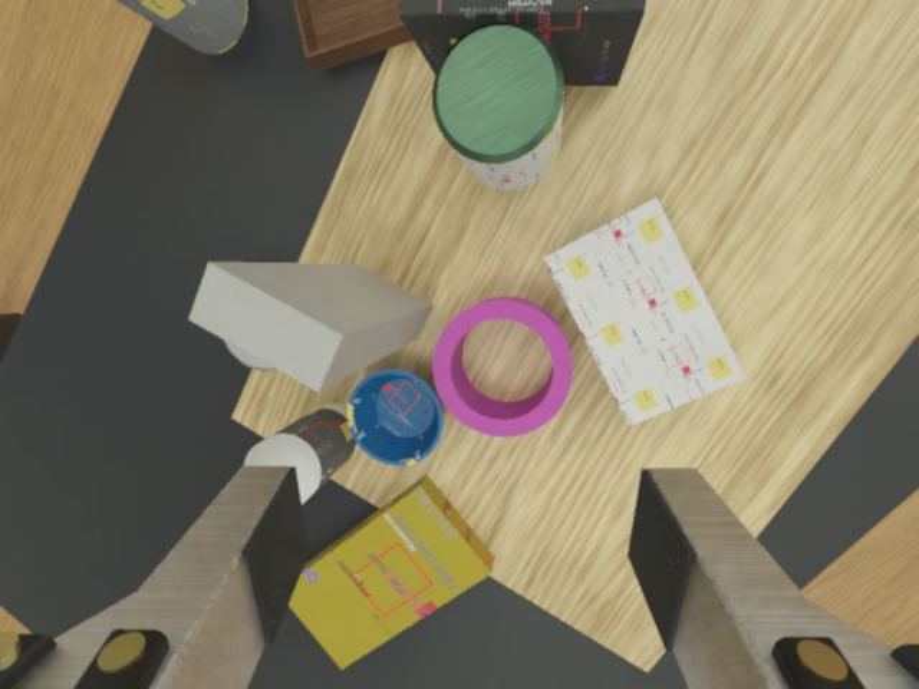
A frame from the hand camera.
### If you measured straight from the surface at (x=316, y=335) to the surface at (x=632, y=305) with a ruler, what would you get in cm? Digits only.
22.5

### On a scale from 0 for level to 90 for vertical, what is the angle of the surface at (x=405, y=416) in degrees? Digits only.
0

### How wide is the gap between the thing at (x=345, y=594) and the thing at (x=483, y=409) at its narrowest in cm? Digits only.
7.8

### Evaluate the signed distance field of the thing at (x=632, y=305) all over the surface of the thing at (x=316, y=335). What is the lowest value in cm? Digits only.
9.7

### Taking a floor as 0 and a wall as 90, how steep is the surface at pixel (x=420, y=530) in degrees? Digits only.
0

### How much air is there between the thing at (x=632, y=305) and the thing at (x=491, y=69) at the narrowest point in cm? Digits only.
5.4

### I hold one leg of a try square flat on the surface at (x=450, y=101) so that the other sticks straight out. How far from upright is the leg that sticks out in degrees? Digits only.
0

